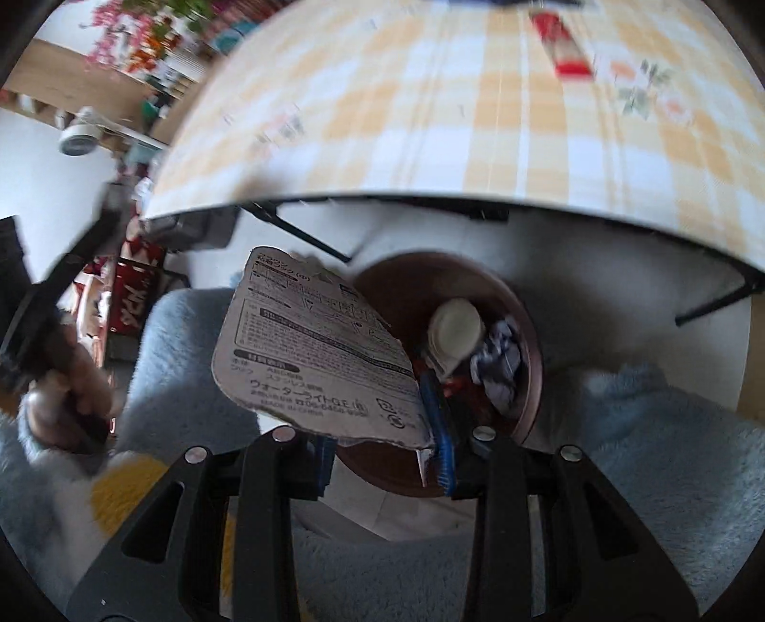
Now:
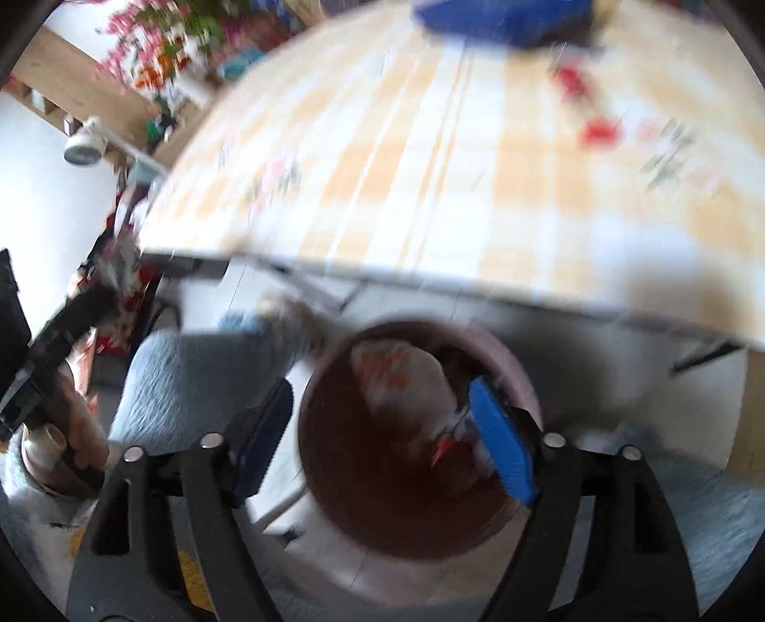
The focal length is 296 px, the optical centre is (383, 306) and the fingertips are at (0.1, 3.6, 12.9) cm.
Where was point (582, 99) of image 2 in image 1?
[556, 44]
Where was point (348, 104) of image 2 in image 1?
[342, 60]
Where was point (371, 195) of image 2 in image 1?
[366, 132]
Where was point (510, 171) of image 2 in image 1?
[493, 102]
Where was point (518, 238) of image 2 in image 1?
[502, 154]
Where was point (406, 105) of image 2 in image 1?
[396, 56]
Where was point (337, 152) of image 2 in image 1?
[334, 101]
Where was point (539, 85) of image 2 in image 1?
[516, 33]
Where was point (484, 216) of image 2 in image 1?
[469, 138]
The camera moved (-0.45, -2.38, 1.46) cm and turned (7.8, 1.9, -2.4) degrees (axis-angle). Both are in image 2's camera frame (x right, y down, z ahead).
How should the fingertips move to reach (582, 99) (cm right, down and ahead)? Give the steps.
In image 1: (556, 44)
Lens distortion: too large to triangulate
Estimated depth: about 11.2 cm
Right of the camera: about 11.9 cm
Down from the camera: about -12.4 cm
Offset = (right, down, depth) - fingertips = (11.9, -12.4, 11.2) - (0.1, 3.6, 12.9) = (11.8, -16.0, -1.7) cm
If I closed now, would that point be between the fingertips? no
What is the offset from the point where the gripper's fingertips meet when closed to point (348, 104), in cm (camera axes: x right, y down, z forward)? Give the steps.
In image 1: (342, 60)
Lens distortion: too large to triangulate
Estimated depth: about 21.7 cm
Right of the camera: about -3.1 cm
Down from the camera: about -18.1 cm
Offset = (right, down, depth) - fingertips = (-3.1, -18.1, 21.7) - (0.1, 3.6, 12.9) = (-3.2, -21.7, 8.8) cm
If I closed now, would that point be between the fingertips? no
